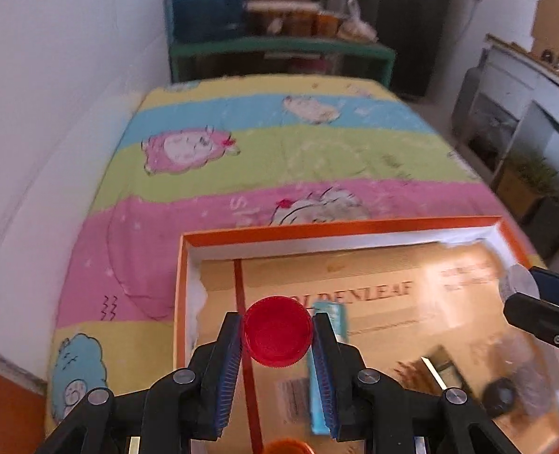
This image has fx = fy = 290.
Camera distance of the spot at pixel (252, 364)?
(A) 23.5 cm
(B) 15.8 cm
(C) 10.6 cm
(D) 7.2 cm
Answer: B
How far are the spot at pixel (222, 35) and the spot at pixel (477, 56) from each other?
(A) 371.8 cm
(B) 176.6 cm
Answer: B
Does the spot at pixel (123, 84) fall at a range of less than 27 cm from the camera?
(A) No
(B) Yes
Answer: A
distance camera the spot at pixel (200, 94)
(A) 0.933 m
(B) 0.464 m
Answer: B
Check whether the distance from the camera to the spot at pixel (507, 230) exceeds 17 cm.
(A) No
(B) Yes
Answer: B
